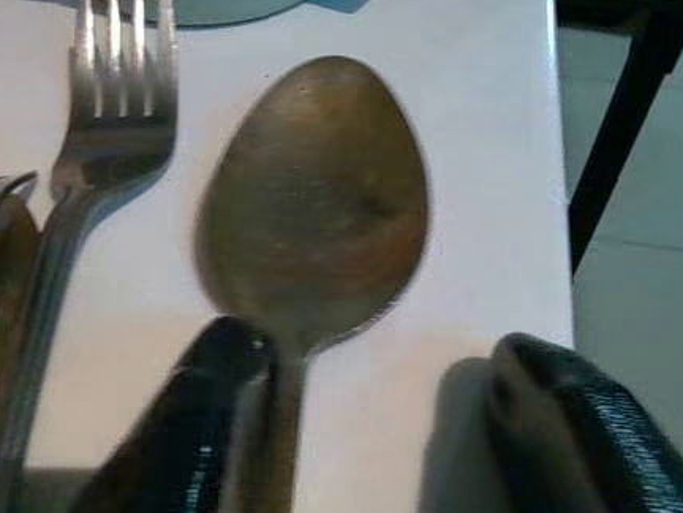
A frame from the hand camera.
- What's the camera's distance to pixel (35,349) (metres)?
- Pixel (35,349) sits about 0.103 m away.
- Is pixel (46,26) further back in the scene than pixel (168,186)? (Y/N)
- Y.
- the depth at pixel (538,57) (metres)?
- Approximately 0.174 m.
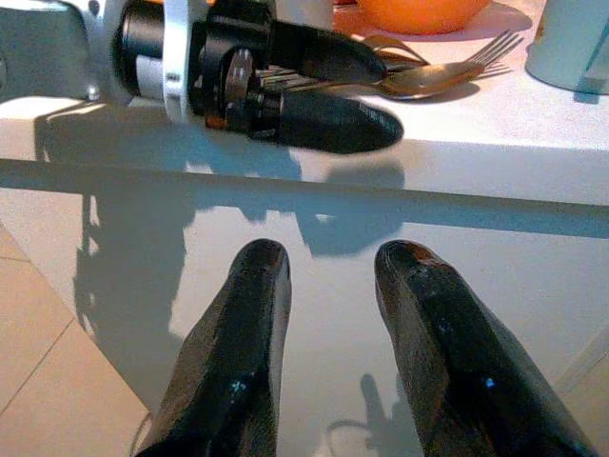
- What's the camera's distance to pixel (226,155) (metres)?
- Pixel (226,155) sits about 0.224 m away.
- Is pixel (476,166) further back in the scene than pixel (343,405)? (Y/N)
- N.
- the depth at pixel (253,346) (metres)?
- Approximately 0.063 m.
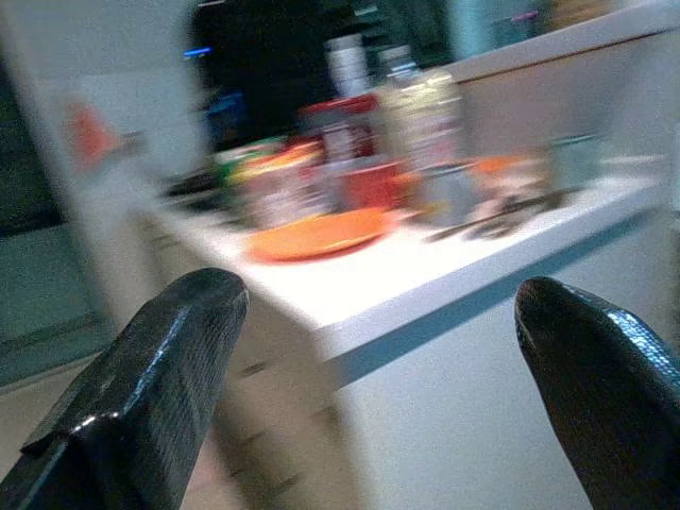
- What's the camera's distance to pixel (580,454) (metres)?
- Pixel (580,454) sits about 0.078 m away.
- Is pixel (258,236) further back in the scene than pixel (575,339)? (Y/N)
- Y.
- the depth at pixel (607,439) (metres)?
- Approximately 0.070 m.
